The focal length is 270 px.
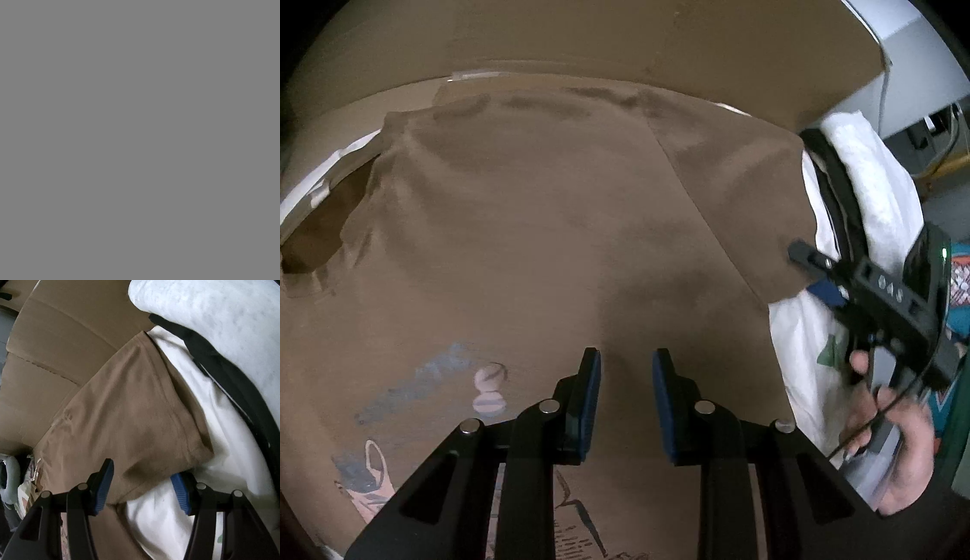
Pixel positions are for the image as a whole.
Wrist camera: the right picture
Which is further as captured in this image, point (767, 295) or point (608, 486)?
point (767, 295)

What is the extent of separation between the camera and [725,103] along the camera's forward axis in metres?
0.193

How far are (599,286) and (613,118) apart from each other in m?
0.147

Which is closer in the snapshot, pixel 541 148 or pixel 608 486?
pixel 608 486

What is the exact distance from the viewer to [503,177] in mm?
164

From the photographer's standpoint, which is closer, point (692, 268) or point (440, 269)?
point (440, 269)

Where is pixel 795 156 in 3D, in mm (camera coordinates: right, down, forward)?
(201, -159, 240)

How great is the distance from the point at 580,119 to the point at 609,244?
4.49 inches

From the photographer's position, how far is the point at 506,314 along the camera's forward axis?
0.156 meters

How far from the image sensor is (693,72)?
0.164m

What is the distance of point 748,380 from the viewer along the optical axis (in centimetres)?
17.1

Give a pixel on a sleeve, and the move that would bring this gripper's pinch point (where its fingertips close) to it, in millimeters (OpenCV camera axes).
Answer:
(737, 182), offset (104, -137, 90)

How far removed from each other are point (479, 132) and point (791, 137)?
1.019 ft

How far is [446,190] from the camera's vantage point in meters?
0.148

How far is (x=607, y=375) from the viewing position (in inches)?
6.21

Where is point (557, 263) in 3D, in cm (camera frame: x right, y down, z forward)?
(-4.6, -1.7, 17.1)

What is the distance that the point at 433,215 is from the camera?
0.145 metres

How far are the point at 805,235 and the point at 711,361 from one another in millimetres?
182
